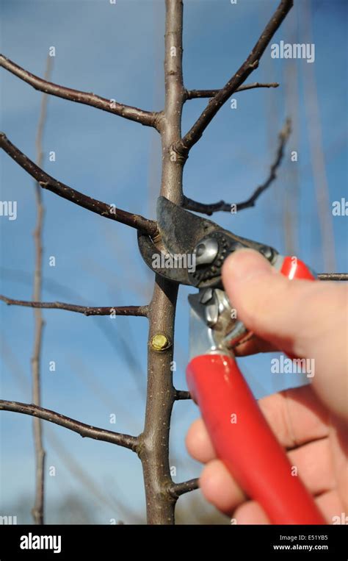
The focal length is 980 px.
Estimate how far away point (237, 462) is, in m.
0.439
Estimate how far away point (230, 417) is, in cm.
44.1
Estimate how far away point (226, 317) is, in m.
0.468
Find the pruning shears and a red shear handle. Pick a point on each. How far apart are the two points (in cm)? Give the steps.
Pruning shears: at (219, 365), depth ≈ 45.5 cm
Red shear handle: at (248, 441), depth ≈ 43.7 cm
Gap across the image ≈ 3.5 cm
Depth gap = 45.5 - 43.7 = 1.8 cm
Distance = √(gap across the image² + depth gap²) = √(3.5² + 1.8²) = 3.9 cm
